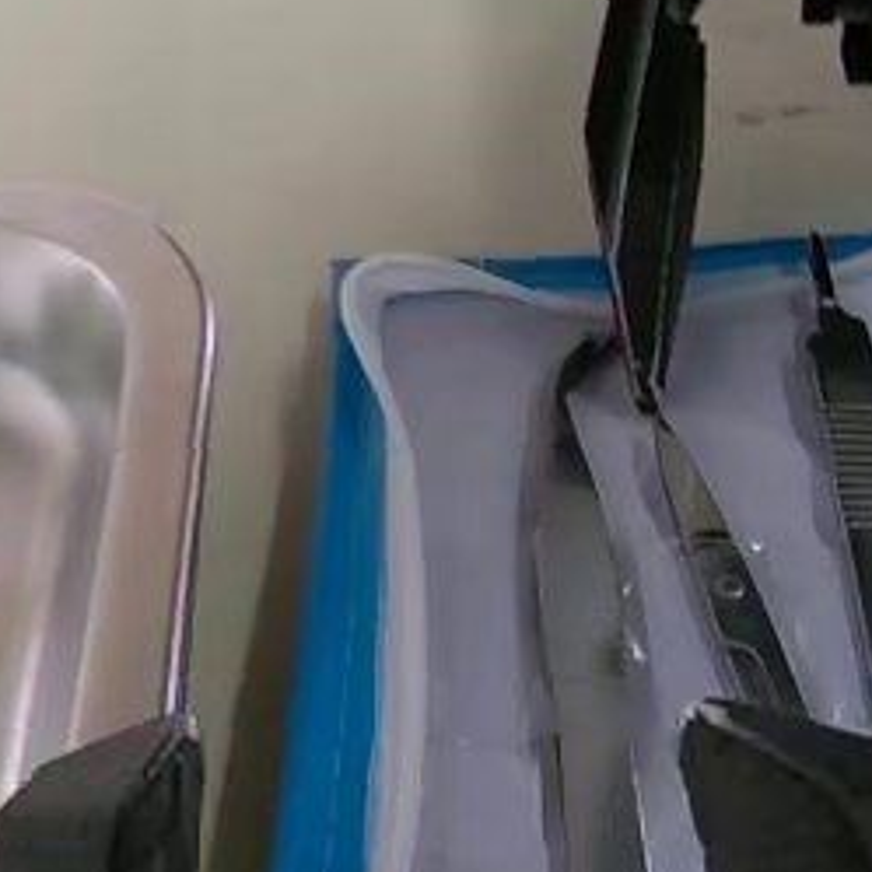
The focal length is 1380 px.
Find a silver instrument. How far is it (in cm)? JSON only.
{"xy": [597, 649], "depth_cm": 16.8}
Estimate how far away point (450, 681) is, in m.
0.169
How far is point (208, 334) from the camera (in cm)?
18.6
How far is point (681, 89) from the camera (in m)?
0.190
